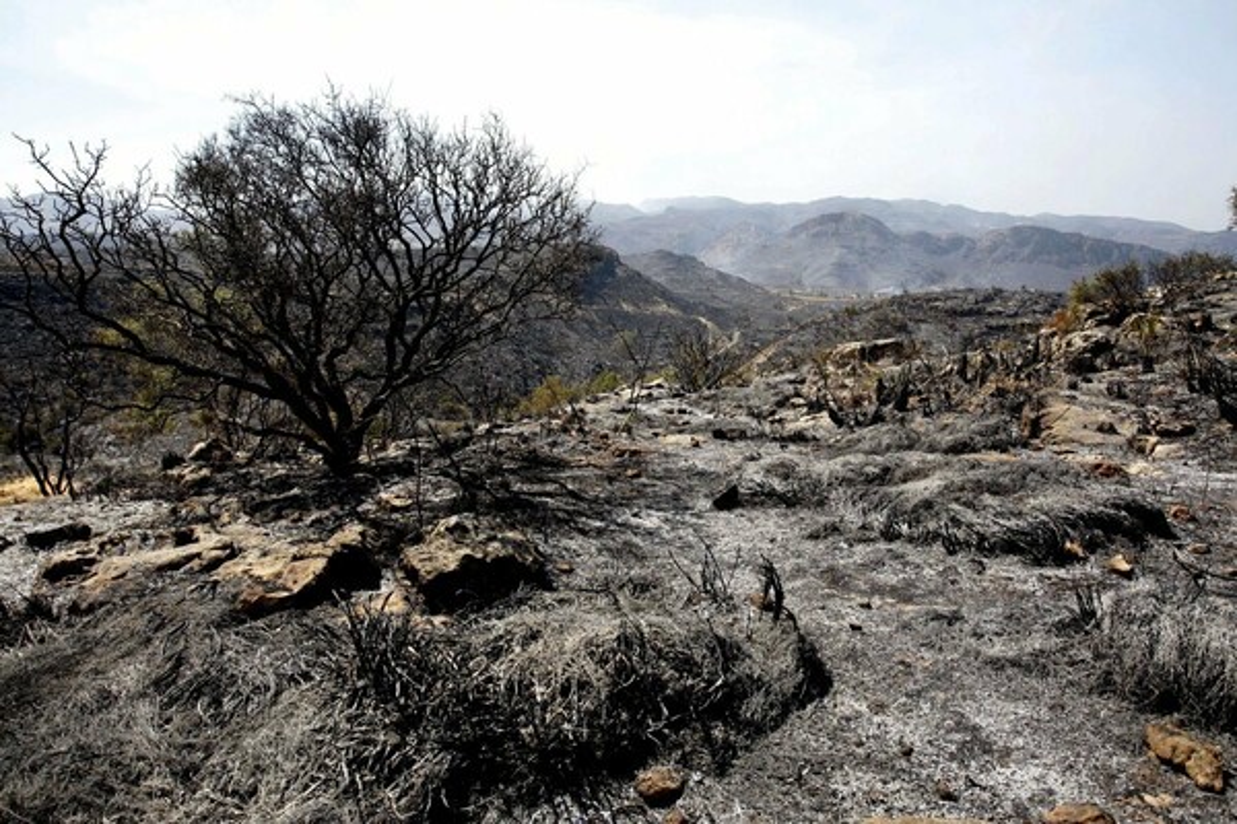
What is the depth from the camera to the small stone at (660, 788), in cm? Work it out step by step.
Edge pixels: (633, 784), (686, 783)
Real size parallel to the image plane ≈ 21.5 cm
Size in the image = √((686 - 633)² + (784 - 783)²) = 53 px
Focal length ≈ 700 px
Depth = focal length · real size / size in the image = 700 · 21.5 / 53 = 284.0 cm
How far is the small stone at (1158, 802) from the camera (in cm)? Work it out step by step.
Edge pixels: (1136, 798), (1176, 800)
Real size parallel to the image plane ≈ 14.7 cm
Size in the image = √((1176 - 1136)² + (800 - 798)²) = 40 px
Depth = focal length · real size / size in the image = 700 · 14.7 / 40 = 257.2 cm
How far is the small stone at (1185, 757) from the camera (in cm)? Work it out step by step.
Edge pixels: (1146, 725), (1226, 781)
Real size parallel to the image plane ≈ 37.9 cm
Size in the image = √((1226 - 1146)² + (781 - 725)²) = 98 px
Depth = focal length · real size / size in the image = 700 · 37.9 / 98 = 270.7 cm
